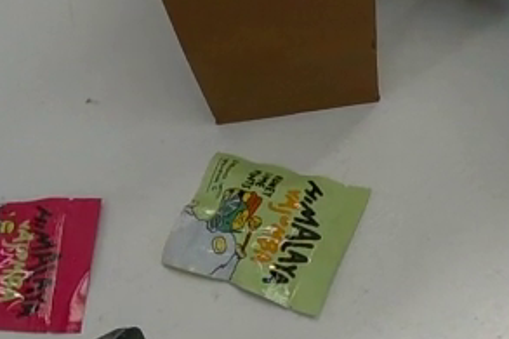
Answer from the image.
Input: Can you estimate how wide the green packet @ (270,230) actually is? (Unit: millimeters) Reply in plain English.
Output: My estimate is 101 mm.
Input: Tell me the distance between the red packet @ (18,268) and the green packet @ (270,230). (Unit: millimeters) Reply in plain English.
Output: 157 mm
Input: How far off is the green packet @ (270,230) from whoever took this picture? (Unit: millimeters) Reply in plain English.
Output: Maybe 409 mm.
